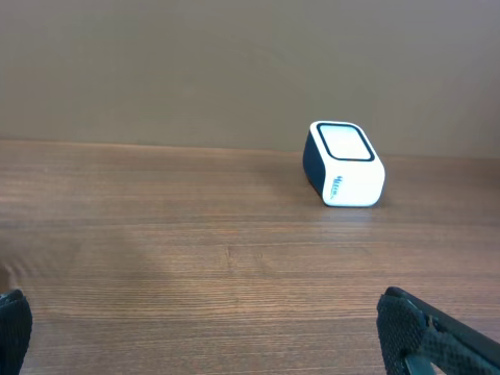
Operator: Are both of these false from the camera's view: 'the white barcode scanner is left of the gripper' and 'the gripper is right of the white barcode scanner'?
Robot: Yes.
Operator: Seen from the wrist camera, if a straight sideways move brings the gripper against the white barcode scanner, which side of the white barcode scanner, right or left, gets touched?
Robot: Left.
